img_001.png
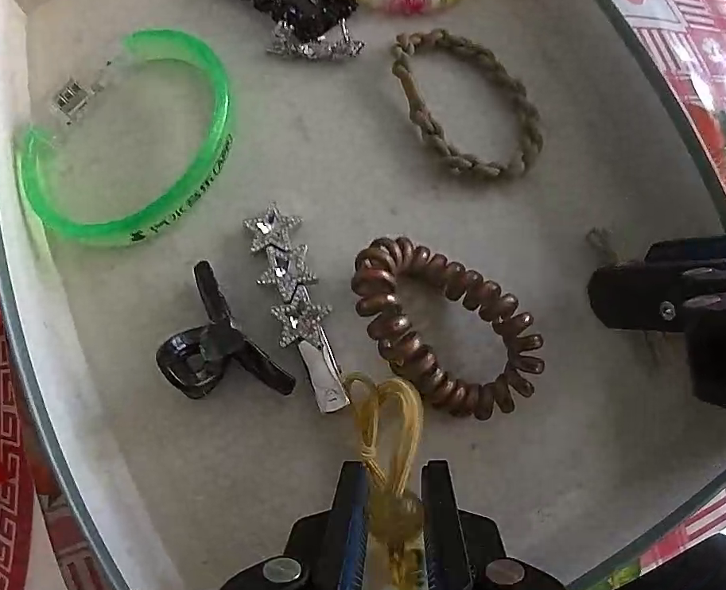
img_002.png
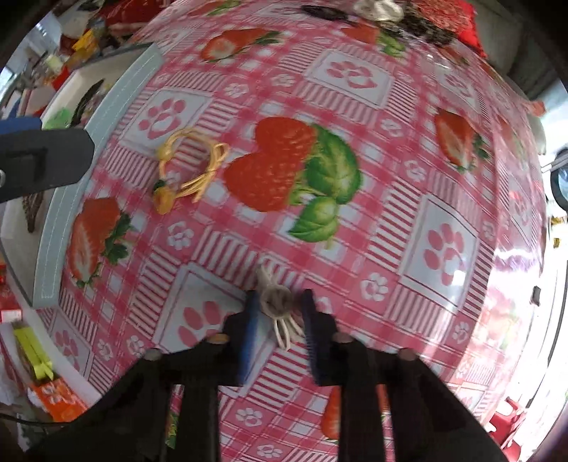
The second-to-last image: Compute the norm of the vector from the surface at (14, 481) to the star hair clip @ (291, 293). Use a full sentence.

Taking depth into account, the surface at (14, 481) and the star hair clip @ (291, 293) are 35.7 cm apart.

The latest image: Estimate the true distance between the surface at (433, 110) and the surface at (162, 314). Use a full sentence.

The estimated distance from the surface at (162, 314) to the surface at (433, 110) is 29.8 cm.

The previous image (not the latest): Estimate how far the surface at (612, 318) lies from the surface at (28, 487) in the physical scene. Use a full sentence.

As the crow flies, the surface at (28, 487) to the surface at (612, 318) is 42.3 cm.

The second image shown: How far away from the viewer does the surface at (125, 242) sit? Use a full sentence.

Relative to the camera, the surface at (125, 242) sits at a depth of 13.5 cm.

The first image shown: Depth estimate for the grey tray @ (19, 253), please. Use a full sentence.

Relative to the camera, the grey tray @ (19, 253) sits at a depth of 12.0 cm.

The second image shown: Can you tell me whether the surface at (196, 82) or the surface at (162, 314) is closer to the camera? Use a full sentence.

In the comparison between the surface at (196, 82) and the surface at (162, 314), the closer to the camera is the surface at (162, 314).

